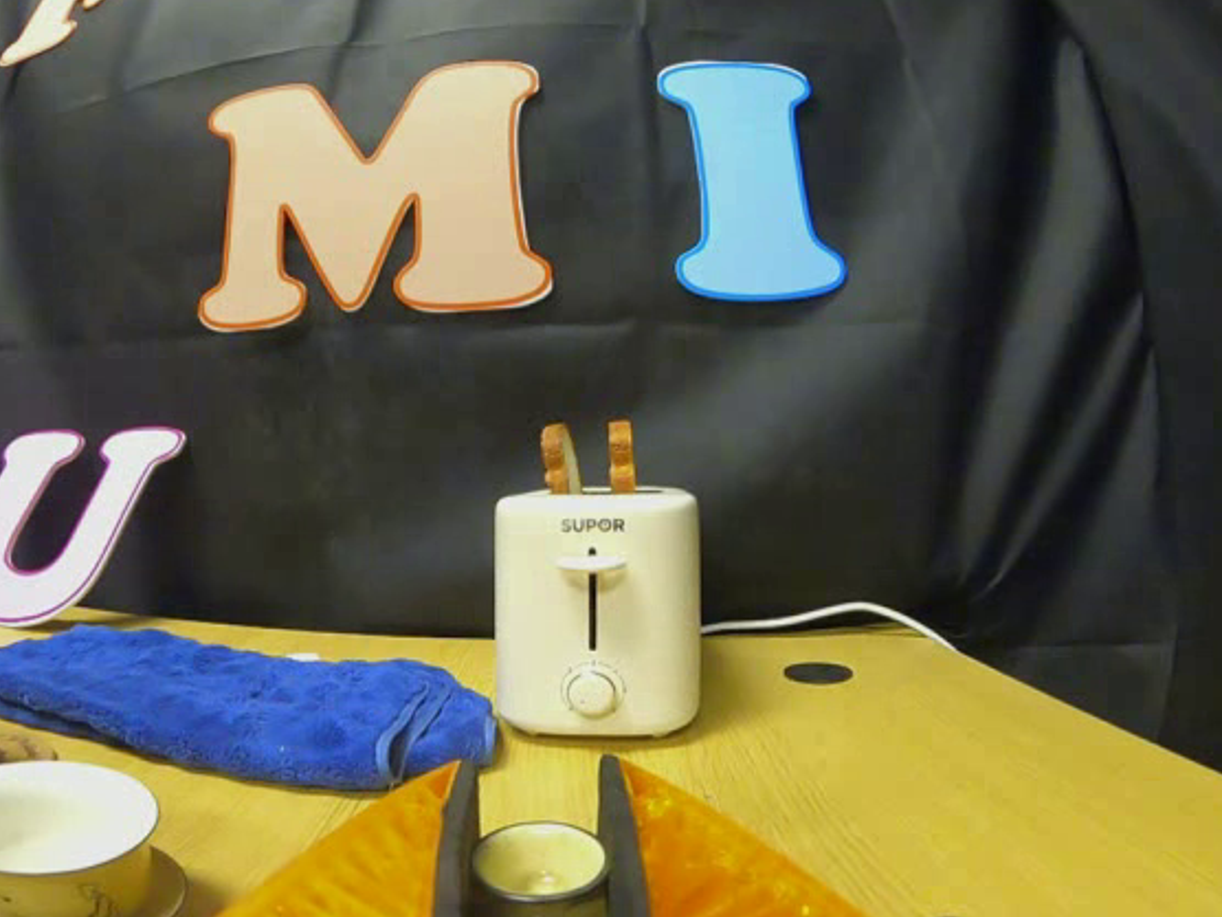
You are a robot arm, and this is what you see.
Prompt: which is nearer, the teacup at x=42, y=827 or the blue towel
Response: The teacup

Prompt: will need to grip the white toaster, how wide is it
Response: 13 cm

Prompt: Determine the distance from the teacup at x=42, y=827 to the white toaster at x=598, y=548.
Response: 33 cm

